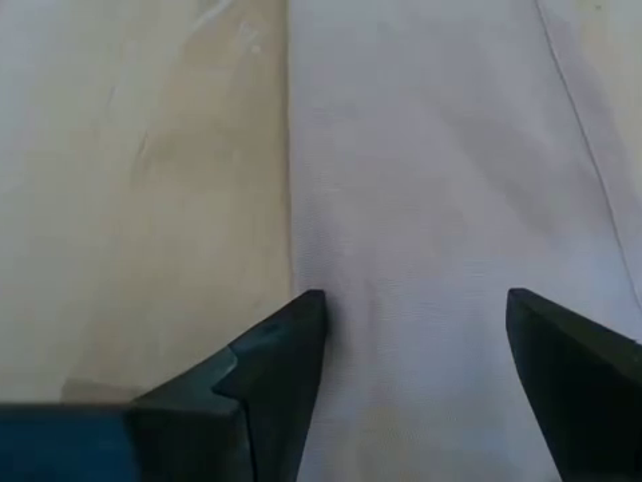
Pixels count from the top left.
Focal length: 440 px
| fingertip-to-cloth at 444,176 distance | 4.6 centimetres. |
